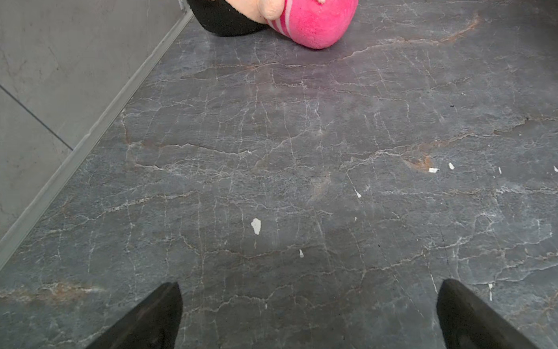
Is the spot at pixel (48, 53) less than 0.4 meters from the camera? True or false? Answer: True.
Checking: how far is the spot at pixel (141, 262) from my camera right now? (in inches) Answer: Approx. 6.9 inches.
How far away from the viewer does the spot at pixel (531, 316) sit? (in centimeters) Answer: Approx. 13.0 centimeters.
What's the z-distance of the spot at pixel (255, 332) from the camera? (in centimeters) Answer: Approx. 14.8 centimeters.
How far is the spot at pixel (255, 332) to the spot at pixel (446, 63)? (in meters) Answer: Approx. 0.263 meters.
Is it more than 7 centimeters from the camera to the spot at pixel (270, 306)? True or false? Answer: True.
